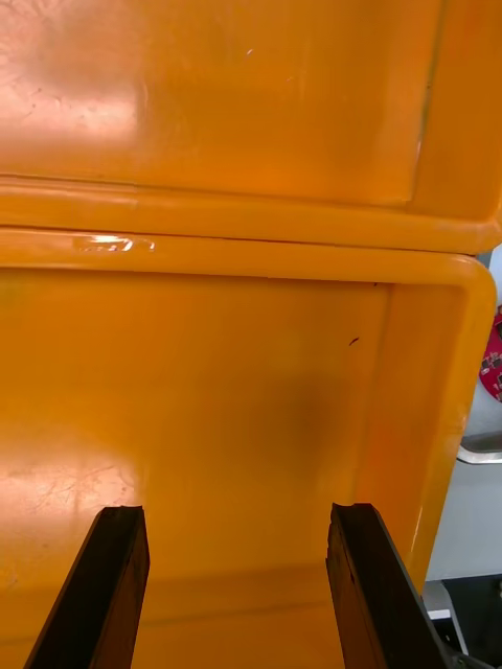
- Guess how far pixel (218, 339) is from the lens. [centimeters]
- 24.9 cm
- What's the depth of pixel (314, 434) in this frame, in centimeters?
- 28.0 cm
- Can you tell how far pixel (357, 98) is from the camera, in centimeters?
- 22.4 cm
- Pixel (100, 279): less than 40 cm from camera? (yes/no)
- Yes
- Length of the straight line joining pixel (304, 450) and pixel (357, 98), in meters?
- 0.219 m
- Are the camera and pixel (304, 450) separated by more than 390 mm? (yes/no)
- No
